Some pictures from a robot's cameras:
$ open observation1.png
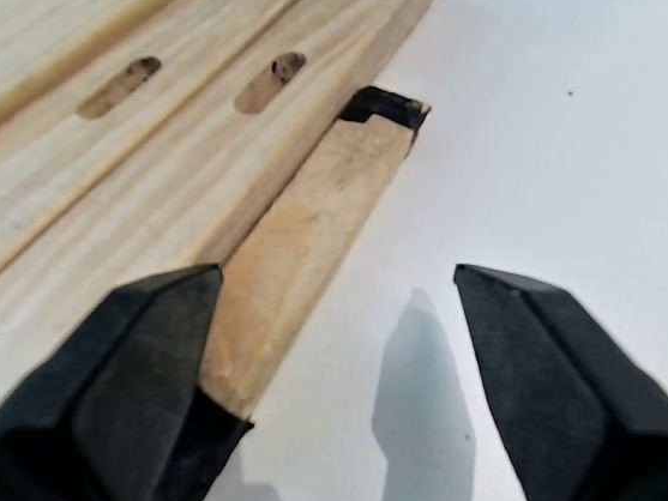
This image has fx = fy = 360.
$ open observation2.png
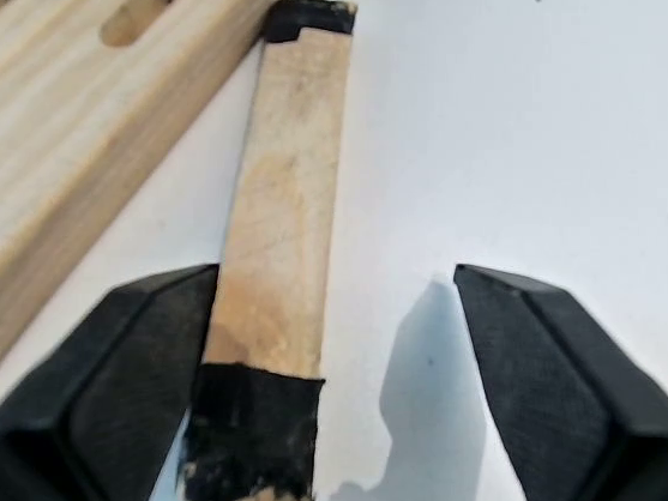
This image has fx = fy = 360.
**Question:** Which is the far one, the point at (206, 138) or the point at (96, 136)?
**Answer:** The point at (206, 138) lies farther out.

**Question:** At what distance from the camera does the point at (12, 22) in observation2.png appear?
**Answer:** The depth is 9.7 cm.

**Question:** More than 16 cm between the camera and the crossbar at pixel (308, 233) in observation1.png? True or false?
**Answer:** false

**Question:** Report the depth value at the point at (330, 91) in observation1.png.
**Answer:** It's 12.6 cm away.

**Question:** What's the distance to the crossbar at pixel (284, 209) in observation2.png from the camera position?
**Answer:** It's 9.6 cm away.

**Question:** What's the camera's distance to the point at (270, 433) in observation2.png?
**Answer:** Roughly 7.5 cm.

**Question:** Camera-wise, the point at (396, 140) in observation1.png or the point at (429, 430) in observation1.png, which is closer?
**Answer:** Should be the point at (429, 430) in observation1.png.

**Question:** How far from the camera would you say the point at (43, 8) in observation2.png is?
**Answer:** Roughly 10.0 cm.

